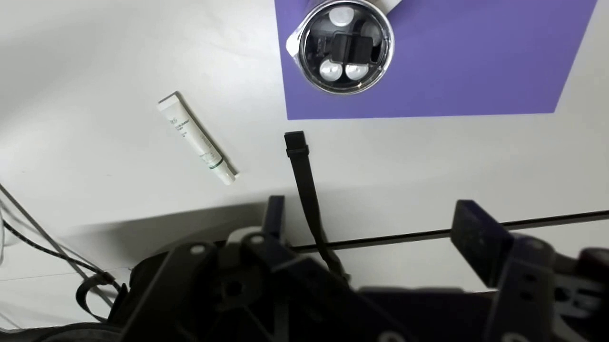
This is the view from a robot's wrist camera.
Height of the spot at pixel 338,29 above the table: 0.087m
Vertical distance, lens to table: 0.405m
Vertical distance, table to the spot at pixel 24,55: 0.000m
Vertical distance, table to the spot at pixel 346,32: 0.087m
